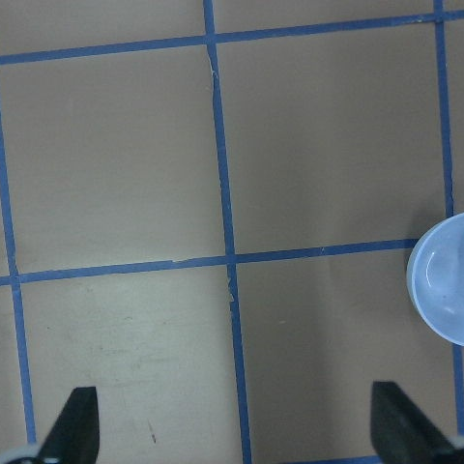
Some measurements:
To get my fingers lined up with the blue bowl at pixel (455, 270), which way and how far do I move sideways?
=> 263 mm right, more or less.
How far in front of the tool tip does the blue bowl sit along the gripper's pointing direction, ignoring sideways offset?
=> Looks like 322 mm.
